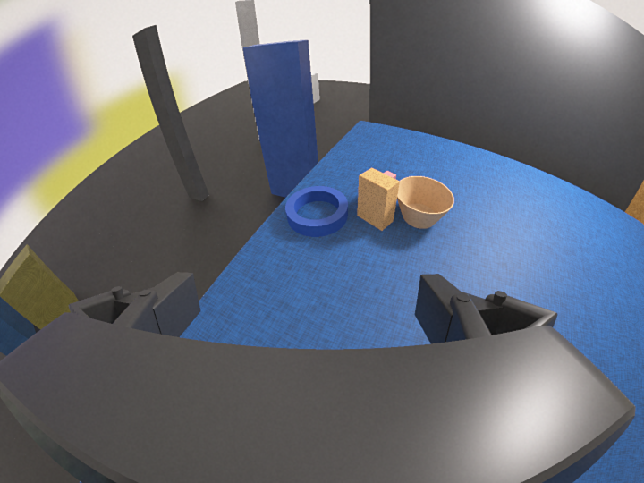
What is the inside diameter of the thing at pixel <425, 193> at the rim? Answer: around 10 centimetres
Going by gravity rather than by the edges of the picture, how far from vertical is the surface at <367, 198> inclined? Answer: around 0°
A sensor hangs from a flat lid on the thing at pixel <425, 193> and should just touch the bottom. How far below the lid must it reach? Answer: around 5 centimetres
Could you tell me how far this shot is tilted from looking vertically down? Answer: around 42°
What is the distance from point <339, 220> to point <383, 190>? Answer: around 9 centimetres
